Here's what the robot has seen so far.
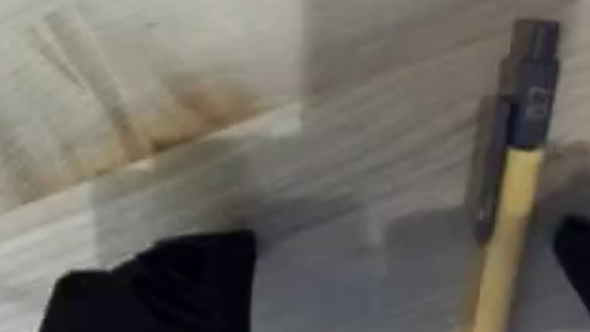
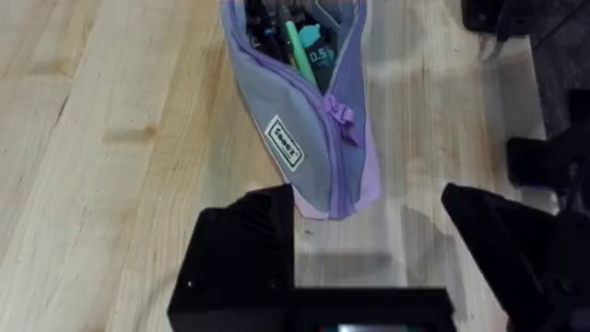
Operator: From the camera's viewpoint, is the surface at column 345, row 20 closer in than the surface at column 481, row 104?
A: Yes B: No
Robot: A: Yes
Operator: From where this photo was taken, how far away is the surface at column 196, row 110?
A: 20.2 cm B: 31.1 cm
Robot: B: 31.1 cm
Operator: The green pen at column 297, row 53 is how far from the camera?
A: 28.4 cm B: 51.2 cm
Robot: A: 28.4 cm
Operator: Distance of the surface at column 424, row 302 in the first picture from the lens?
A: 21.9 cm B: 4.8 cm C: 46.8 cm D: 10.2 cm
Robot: A: 21.9 cm
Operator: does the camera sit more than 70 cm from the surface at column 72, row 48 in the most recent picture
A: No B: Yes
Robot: A: No
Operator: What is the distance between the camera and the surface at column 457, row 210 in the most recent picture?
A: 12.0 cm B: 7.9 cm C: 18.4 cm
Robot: C: 18.4 cm
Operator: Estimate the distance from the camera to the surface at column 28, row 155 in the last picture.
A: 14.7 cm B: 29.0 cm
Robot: B: 29.0 cm
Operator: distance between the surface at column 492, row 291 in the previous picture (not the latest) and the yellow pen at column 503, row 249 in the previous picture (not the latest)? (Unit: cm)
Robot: 1.5 cm.
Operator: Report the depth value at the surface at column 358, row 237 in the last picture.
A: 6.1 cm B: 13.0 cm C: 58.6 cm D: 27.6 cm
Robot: D: 27.6 cm
